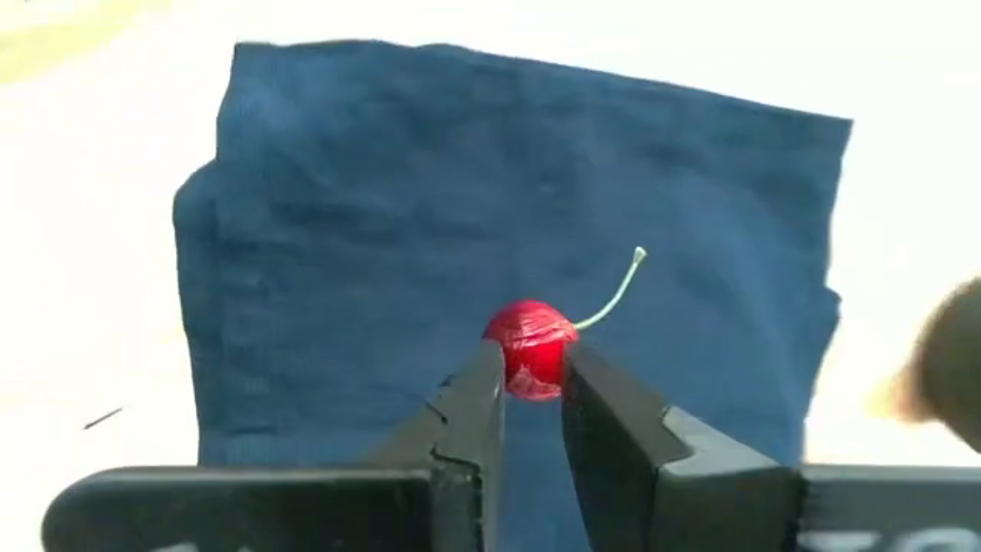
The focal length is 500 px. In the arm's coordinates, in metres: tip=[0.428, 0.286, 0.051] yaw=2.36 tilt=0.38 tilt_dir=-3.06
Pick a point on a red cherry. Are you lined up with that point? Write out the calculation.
Red cherry: pixel (531, 348)
Going straight down, the gripper lands at: (539, 367)
Error right in the picture ≈ -0.004 m
Error up in the picture ≈ 0.005 m
Picture right, in the arm's axes = (cos(yaw), sin(yaw)) = (cos(2.36), sin(2.36)) = (-0.710, 0.704)
Picture up, in the arm's axes = (-sin(yaw), cos(yaw)) = (-0.704, -0.710)
Move = error right · picture right + error up · picture up = -0.004 · (-0.710, 0.704) + 0.005 · (-0.704, -0.710) = (-0.001, -0.006) m
Goal = tip + move = (0.428, 0.286) + (-0.001, -0.006) = (0.427, 0.280) m
Distance to move = √((-0.001)² + (-0.006)²) = 0.006 m
Lined up (within 0.02 m)? 0.006 < 0.02, so yes
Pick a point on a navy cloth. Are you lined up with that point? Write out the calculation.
Navy cloth: pixel (506, 230)
Going straight down, the gripper lands at: (539, 367)
Error right in the picture ≈ 0.006 m, after correcting for the viewing angle (in raw pixels, the point is left of the landing spot)
Error up in the picture ≈ 0.031 m
Picture right, in the arm's axes = (cos(yaw), sin(yaw)) = (cos(2.36), sin(2.36)) = (-0.710, 0.704)
Picture up, in the arm's axes = (-sin(yaw), cos(yaw)) = (-0.704, -0.710)
Move = error right · picture right + error up · picture up = 0.006 · (-0.710, 0.704) + 0.031 · (-0.704, -0.710) = (-0.026, -0.018) m
Goal = tip + move = (0.428, 0.286) + (-0.026, -0.018) = (0.402, 0.268) m
Distance to move = √((-0.026)² + (-0.018)²) = 0.032 m
Lined up (within 0.02 m)? 0.032 ≥ 0.02, so no
